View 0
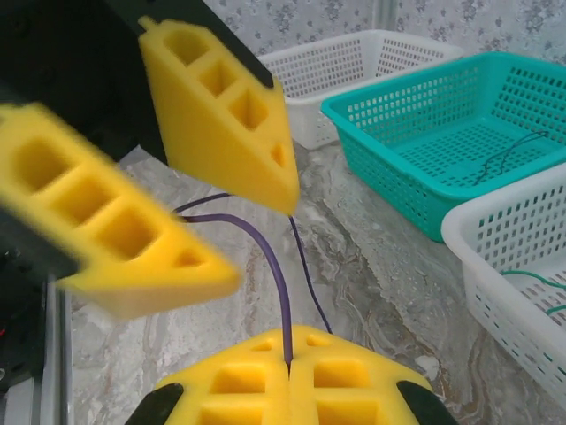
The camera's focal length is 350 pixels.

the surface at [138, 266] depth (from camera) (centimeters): 7.5
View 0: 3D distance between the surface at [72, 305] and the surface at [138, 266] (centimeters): 38.6
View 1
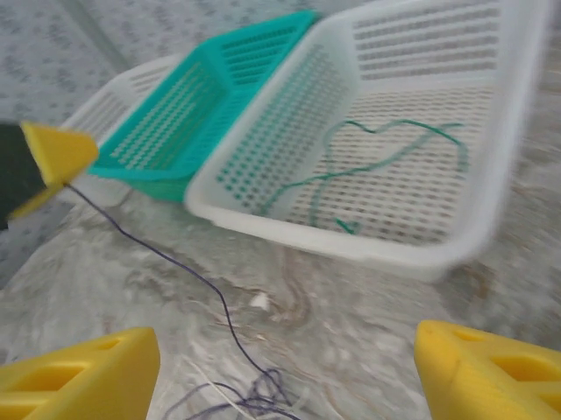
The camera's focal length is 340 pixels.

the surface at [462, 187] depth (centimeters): 32.1
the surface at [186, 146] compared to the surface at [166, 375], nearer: surface at [166, 375]
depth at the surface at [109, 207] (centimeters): 61.0
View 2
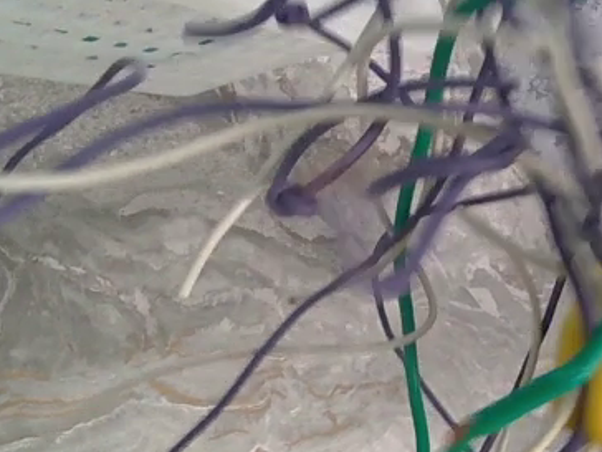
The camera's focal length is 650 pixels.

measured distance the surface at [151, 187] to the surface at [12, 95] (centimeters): 5.4
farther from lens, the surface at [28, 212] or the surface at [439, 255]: surface at [439, 255]
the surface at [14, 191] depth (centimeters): 20.7
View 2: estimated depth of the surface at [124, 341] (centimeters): 21.5
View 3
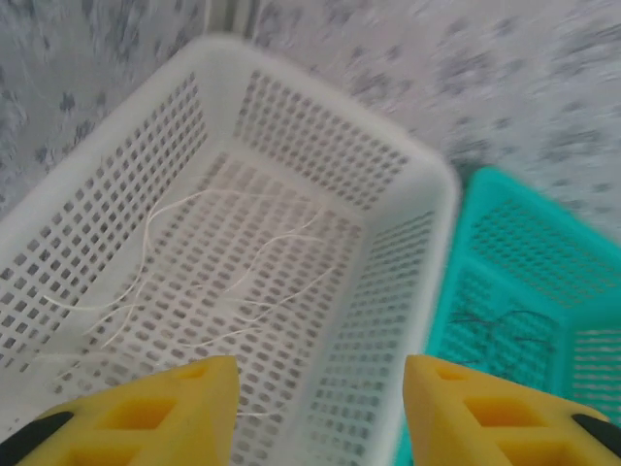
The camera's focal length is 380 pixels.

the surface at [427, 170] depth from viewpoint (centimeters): 35.0
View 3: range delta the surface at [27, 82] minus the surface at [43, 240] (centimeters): -4.6
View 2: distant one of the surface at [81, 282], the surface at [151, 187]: surface at [151, 187]
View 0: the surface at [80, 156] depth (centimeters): 7.5
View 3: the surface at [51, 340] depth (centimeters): 27.5
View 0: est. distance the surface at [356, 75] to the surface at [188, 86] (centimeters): 75.9
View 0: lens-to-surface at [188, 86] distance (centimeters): 9.4
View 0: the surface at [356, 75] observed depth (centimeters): 77.6
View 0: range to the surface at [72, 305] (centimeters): 38.6
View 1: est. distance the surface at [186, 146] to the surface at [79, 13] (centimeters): 40.6
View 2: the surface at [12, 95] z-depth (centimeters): 22.5
